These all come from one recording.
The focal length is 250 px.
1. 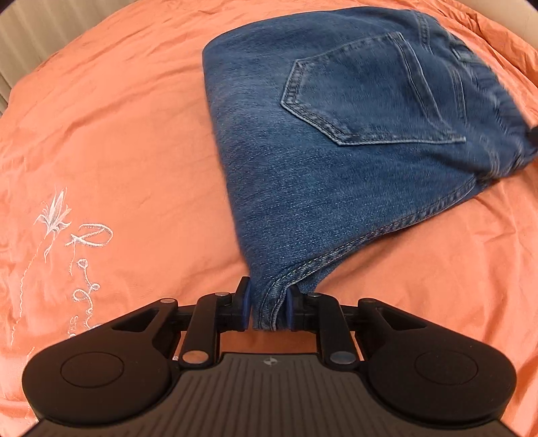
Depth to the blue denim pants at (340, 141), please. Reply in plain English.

Approximately 15.8 cm.

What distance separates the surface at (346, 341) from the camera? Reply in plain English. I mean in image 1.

It's 6.8 cm away.

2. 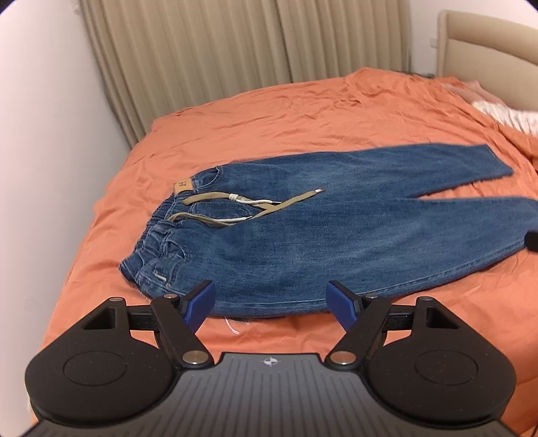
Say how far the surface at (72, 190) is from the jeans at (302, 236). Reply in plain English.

Straight line: 127.4 cm.

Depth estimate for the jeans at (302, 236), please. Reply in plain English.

Depth: 40.3 cm.

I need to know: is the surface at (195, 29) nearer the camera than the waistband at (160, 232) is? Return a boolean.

False

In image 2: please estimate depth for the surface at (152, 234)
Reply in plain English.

I'd say 39.0 cm.

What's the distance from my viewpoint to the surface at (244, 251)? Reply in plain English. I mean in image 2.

Depth: 38.9 cm.

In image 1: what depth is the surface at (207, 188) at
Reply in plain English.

The camera is 18.0 cm from the surface at (207, 188).

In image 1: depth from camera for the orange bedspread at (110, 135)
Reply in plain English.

Looks like 22.1 cm.

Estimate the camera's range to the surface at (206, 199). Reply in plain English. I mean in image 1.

The camera is 17.7 cm from the surface at (206, 199).

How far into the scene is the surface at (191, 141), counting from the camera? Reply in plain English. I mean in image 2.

Estimated at 78.5 cm.

